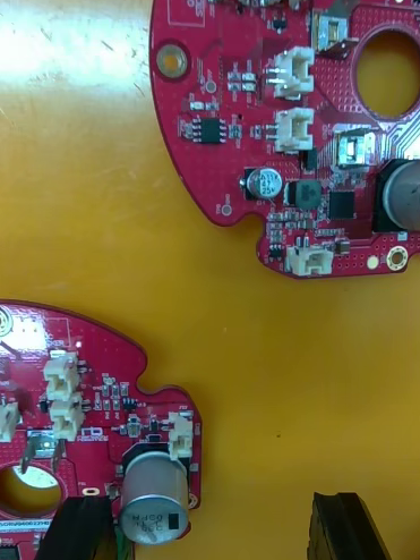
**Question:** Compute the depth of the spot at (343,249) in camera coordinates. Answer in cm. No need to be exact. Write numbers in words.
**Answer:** Ten centimetres

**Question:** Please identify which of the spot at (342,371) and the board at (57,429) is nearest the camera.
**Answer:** The board at (57,429)

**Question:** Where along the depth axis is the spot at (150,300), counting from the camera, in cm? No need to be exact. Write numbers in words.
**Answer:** Eleven centimetres

